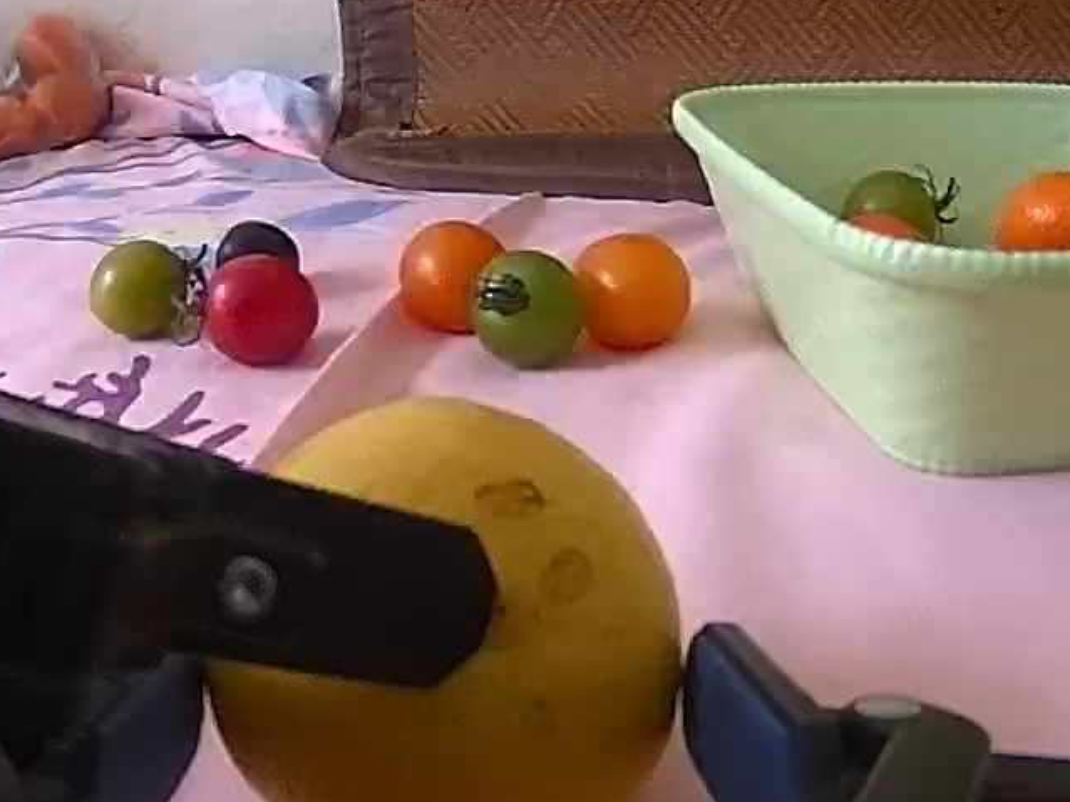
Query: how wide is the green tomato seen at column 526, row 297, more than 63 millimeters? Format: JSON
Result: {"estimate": false}
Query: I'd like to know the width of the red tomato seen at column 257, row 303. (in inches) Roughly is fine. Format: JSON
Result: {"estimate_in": 1}
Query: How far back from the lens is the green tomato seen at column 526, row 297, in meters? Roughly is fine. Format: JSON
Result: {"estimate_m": 0.30}
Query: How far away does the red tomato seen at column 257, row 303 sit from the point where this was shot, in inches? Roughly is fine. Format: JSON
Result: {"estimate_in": 12}
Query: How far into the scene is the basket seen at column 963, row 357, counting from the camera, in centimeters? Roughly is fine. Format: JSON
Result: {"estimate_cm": 23}
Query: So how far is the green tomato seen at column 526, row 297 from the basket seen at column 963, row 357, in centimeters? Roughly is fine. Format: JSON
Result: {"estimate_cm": 11}
